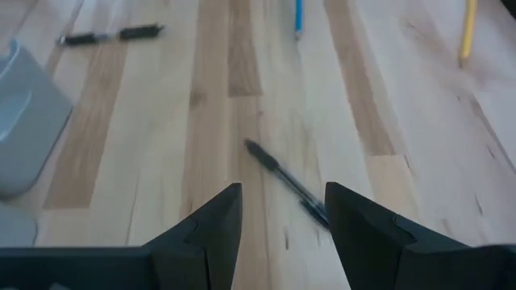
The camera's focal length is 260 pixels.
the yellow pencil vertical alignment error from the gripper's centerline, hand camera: Up: 6.2 centimeters
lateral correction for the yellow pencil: Right
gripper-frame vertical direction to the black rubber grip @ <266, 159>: Down
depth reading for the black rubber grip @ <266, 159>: 25.1 centimeters
